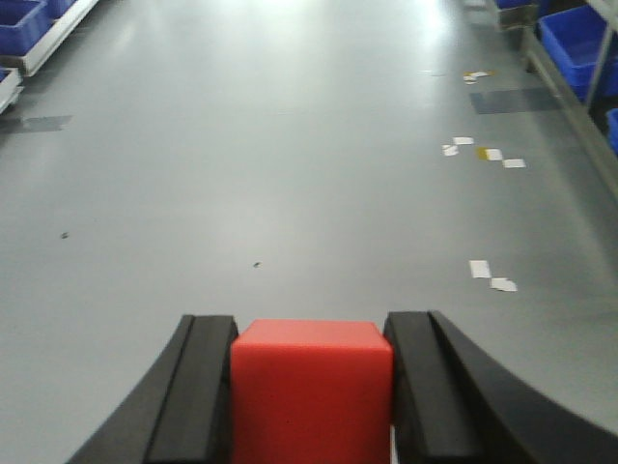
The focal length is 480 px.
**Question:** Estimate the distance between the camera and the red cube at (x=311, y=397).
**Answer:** about 0.3 feet

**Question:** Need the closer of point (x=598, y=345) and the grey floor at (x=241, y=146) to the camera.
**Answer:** point (x=598, y=345)

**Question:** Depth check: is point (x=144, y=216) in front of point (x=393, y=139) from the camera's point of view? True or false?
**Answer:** true

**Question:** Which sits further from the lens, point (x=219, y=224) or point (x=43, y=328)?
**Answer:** point (x=219, y=224)

